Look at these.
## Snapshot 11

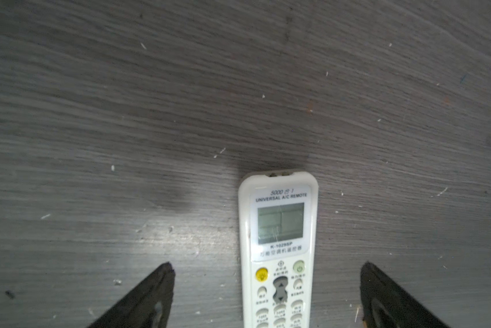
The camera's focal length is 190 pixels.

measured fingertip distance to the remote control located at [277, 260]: 3 centimetres.
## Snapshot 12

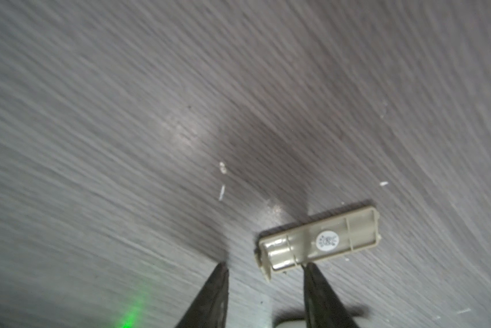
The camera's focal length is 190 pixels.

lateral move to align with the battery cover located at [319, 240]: 3 centimetres right.
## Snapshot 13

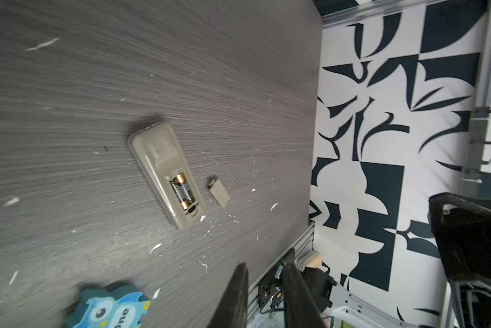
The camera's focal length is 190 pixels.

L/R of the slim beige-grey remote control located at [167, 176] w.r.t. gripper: Left.
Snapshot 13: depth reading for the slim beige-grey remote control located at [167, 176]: 23 centimetres.
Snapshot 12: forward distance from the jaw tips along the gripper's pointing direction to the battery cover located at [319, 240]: 1 centimetre.
